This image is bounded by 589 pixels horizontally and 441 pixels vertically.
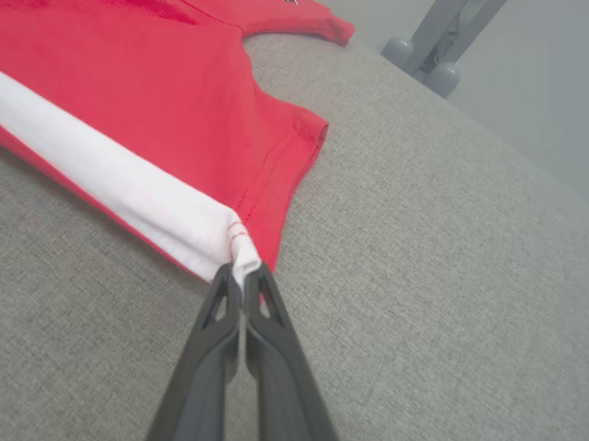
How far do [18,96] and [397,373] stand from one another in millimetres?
207

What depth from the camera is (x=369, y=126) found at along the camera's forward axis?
0.243 m

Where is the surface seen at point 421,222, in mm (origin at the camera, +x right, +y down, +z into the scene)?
(70, 1, 215)

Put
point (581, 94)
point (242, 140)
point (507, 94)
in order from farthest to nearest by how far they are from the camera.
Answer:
point (507, 94), point (581, 94), point (242, 140)

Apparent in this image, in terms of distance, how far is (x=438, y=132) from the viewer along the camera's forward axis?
0.271 meters

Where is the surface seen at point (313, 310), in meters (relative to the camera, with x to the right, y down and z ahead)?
(0.008, 0.040, 0.164)

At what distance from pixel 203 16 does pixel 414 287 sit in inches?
7.98

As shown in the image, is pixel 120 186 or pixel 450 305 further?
pixel 450 305

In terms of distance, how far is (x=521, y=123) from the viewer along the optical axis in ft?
1.817

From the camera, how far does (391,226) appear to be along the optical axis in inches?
8.05

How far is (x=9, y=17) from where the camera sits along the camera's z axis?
178 mm

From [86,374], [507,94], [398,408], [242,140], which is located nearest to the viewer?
[86,374]

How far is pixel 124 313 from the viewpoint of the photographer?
0.447ft

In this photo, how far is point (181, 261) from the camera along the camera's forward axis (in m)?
0.134

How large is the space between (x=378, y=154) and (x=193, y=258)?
0.466 ft

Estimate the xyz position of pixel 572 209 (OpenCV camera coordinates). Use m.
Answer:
(0.197, -0.007, 0.286)

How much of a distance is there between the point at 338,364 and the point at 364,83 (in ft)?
0.643

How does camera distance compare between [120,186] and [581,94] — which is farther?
[581,94]

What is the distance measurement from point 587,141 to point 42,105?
2.023 ft

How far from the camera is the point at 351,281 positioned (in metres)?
0.178

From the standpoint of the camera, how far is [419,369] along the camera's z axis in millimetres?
169

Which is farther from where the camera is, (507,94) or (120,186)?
(507,94)

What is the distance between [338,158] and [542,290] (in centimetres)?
13.8
